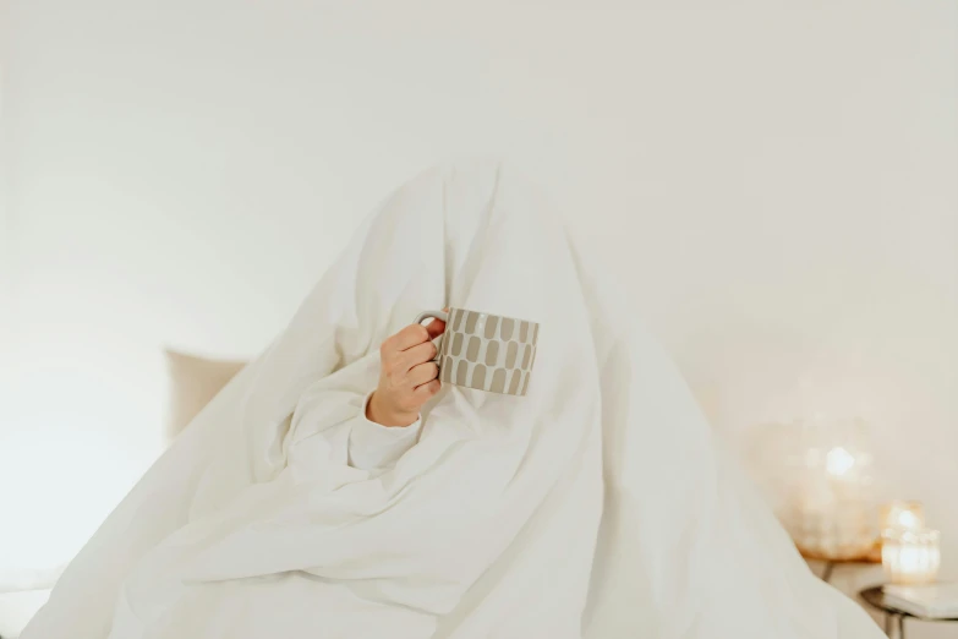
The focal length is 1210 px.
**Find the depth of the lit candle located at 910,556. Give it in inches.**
Somewhere near 76.3 in.

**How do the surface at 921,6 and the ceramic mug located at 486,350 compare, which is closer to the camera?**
The ceramic mug located at 486,350.

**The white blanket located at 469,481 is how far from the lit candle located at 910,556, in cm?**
Roughly 103.7 cm in a straight line.

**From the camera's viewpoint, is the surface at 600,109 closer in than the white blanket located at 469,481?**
no

